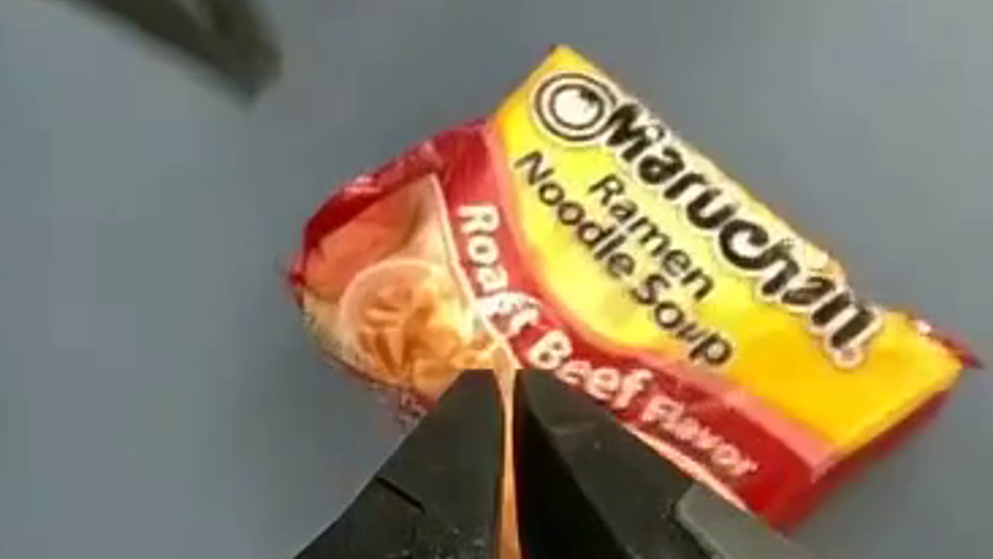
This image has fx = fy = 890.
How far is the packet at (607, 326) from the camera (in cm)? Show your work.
True size ≈ 12.1 cm
Endpoints: (393, 161), (822, 493)
Size in pixels = √((822 - 393)² + (493 - 161)²) = 542 px
Distance from the camera = focal length × true size / size in pixels = 890 × 12.1 / 542 = 19.9 cm
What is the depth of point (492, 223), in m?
0.20
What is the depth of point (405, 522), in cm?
6.8
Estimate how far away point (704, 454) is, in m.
0.18
